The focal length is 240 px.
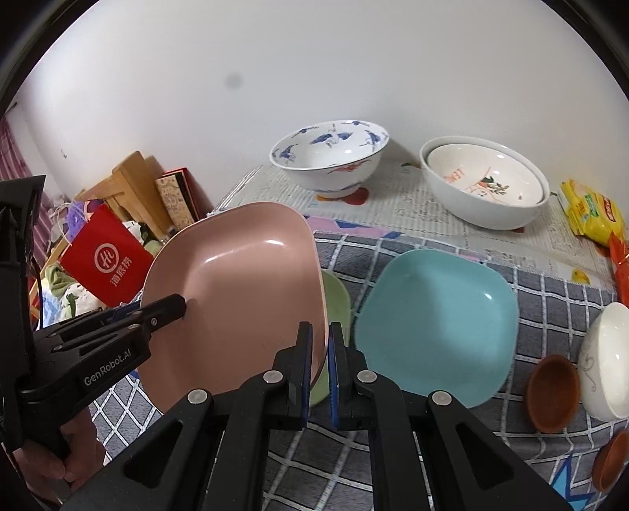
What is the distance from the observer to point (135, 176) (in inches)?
22.75

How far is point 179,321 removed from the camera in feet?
0.537

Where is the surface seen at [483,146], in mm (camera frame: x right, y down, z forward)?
(267, -197, 291)

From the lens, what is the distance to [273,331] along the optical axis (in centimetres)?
14.9

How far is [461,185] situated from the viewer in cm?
30.6

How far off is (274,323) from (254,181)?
37.6 centimetres

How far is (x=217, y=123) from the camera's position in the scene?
464mm

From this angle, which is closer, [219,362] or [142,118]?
[219,362]

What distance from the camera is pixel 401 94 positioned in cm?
30.5

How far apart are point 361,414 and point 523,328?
221mm

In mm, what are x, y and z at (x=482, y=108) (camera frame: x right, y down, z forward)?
(261, -256, 258)

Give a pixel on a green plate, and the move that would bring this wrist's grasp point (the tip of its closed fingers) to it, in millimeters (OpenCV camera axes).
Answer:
(336, 306), offset (13, -4, 74)

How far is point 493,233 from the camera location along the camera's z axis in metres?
0.253

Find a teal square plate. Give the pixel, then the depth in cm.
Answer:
(436, 318), 21.0 cm

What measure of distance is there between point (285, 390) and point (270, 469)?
149 millimetres

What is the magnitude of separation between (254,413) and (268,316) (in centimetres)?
9.8

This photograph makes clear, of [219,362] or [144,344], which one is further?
[219,362]

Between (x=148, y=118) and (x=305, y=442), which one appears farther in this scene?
(x=148, y=118)

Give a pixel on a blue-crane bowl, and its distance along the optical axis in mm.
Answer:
(328,157), 402 mm

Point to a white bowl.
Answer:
(605, 361)

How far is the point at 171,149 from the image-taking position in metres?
0.572
